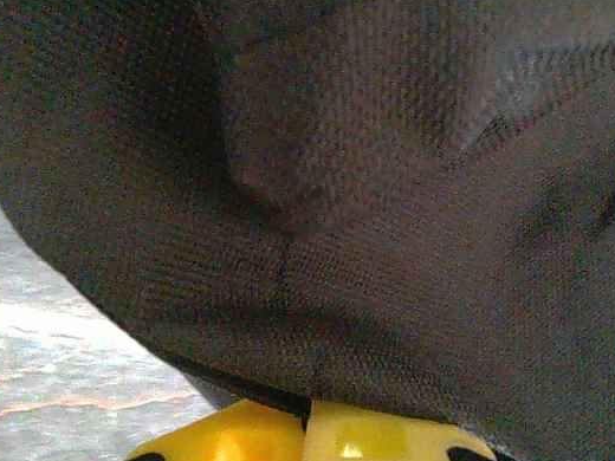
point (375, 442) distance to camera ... 70 mm
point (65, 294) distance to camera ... 157 mm
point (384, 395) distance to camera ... 76 mm
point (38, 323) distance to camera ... 155 mm
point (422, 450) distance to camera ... 64 mm
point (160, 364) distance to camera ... 181 mm
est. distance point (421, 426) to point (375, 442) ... 7 mm
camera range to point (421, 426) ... 70 mm
